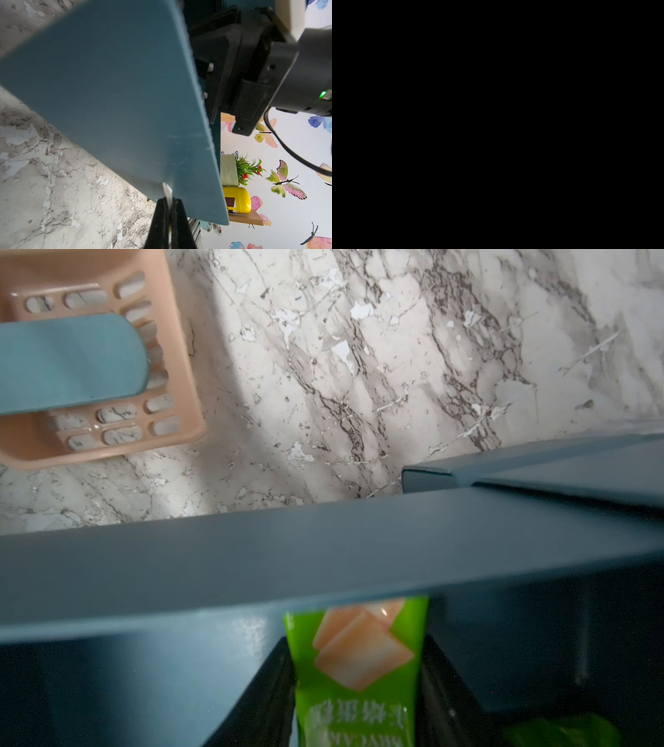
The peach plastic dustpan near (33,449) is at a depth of 14.4 cm.
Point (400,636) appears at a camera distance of 7.1 cm.
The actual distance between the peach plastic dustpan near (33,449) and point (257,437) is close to 10.5 cm.
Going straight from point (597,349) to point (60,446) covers 31.6 cm.
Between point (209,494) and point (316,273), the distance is 12.8 cm.
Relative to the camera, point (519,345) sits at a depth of 16.3 cm.
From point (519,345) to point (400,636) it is 18.0 cm.
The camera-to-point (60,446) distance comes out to 15.3 cm.
